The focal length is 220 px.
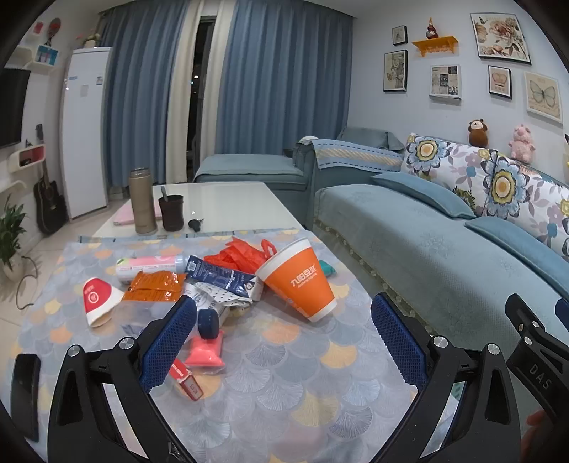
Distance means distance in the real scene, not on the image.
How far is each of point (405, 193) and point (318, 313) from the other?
1.01 meters

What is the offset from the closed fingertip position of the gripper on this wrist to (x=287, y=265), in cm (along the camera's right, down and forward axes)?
(0.5, 0.8, 18.8)

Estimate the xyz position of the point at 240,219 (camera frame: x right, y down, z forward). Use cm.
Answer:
(-14.0, -5.1, 68.8)

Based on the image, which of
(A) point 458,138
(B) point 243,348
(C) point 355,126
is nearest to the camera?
(B) point 243,348

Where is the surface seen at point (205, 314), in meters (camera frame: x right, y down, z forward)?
(-0.095, 0.094, 0.240)

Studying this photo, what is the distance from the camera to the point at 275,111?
2096mm

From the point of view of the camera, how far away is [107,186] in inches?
70.86

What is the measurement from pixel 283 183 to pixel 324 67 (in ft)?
5.97

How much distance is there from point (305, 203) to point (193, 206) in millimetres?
849

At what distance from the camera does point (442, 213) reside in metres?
0.80

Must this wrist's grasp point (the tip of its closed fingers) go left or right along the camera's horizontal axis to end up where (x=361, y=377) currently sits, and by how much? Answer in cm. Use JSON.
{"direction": "right", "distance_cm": 10.3}

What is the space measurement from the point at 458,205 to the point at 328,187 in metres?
0.71

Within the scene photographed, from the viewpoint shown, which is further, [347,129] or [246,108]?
[347,129]

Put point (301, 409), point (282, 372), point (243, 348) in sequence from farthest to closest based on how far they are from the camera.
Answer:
point (243, 348)
point (282, 372)
point (301, 409)

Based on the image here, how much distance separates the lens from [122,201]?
193.3 cm

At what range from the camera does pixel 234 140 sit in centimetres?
212.0

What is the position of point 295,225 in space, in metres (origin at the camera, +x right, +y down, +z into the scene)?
(0.034, -0.034, 0.693)

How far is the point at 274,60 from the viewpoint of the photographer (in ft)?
5.97

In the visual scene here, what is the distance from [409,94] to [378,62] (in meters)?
0.62

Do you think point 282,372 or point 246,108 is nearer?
point 282,372

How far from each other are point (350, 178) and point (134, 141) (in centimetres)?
211.8

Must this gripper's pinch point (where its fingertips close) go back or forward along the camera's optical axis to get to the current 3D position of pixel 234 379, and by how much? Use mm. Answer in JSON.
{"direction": "forward", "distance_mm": 94}

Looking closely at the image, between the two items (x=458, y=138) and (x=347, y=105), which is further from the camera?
(x=347, y=105)

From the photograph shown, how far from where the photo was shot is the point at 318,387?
0.734 ft

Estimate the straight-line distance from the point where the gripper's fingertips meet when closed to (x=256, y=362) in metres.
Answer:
0.18

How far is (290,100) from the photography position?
208.2 centimetres

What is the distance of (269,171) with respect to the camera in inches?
52.95
